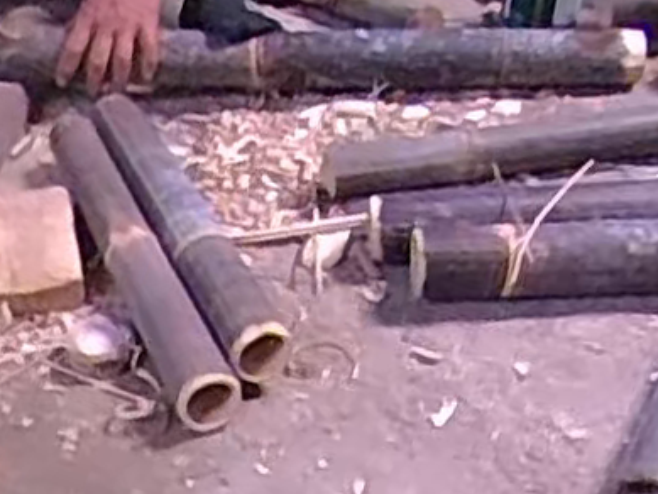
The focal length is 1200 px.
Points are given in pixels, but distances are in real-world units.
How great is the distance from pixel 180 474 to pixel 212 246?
0.241 metres

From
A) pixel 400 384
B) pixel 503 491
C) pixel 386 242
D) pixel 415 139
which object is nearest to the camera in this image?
pixel 503 491

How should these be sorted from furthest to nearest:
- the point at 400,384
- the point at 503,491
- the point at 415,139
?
the point at 415,139
the point at 400,384
the point at 503,491

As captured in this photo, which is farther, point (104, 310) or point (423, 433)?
point (104, 310)

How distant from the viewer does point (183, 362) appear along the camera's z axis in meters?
1.027

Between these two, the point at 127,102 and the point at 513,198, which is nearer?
the point at 513,198

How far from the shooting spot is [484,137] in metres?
1.340

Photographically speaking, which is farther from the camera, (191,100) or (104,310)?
(191,100)

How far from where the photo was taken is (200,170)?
129.5 cm

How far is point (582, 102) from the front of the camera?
141.6 centimetres

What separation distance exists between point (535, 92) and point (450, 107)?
105 mm

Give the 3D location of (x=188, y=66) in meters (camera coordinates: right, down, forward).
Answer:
(-0.165, -0.211, 1.404)

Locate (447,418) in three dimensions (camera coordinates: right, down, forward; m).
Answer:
(0.099, 0.144, 0.999)

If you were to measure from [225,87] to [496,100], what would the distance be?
0.324 metres

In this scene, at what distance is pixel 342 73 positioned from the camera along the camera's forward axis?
1.470 metres

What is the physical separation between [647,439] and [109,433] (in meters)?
0.431

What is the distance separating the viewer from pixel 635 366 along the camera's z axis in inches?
41.64

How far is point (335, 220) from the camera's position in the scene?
3.986ft

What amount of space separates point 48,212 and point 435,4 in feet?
2.161

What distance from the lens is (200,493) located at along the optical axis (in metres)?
0.927

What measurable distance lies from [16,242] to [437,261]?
39.4cm

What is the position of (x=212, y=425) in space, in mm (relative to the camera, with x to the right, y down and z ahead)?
(-96, 147, 978)

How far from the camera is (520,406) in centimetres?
100.9
